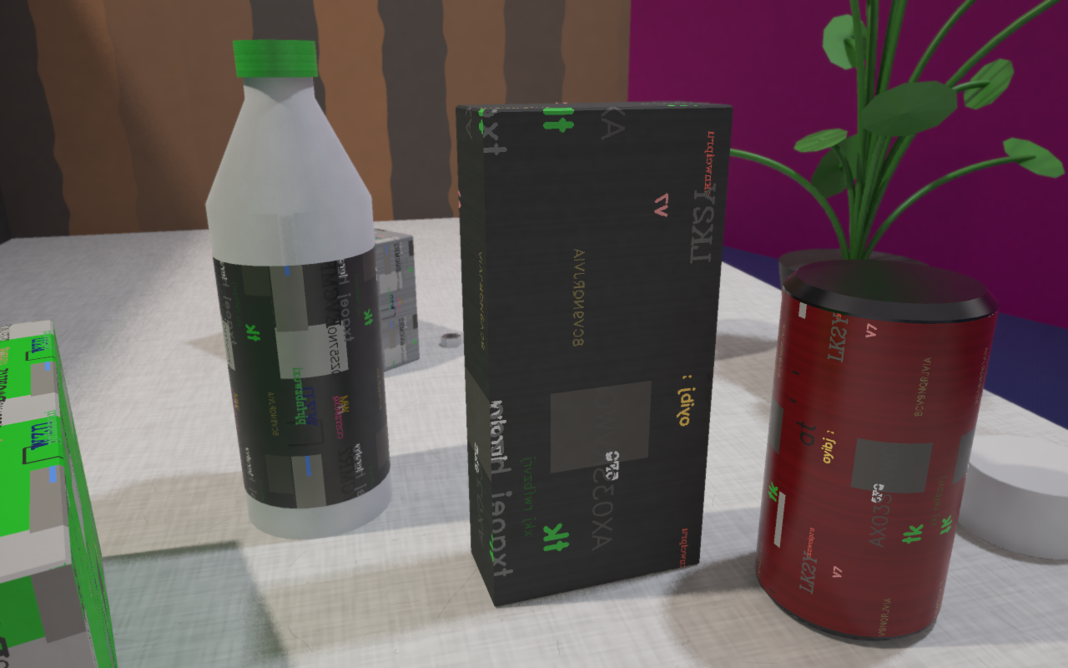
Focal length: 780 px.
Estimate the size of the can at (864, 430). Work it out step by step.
Actual size ≈ 13.1 cm
Opposite edges: (826, 632), (897, 261)
Size in the image = √((897 - 826)² + (632 - 261)²) = 378 px
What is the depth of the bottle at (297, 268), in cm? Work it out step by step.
Actual size ≈ 19.9 cm
Opposite edges: (267, 40), (332, 535)
Size in the image = √((332 - 267)² + (535 - 40)²) = 499 px
Depth = focal length × actual size / size in the image = 780 × 19.9 / 499 = 31.1 cm
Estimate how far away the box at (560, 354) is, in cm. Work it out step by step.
Actual size ≈ 9.1 cm
Opposite edges: (464, 356), (714, 351)
Size in the image = √((714 - 464)² + (356 - 351)²) = 250 px
Depth = focal length × actual size / size in the image = 780 × 9.1 / 250 = 28.4 cm
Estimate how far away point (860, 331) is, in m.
0.238
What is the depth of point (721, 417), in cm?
44.7
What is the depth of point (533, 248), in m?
0.251
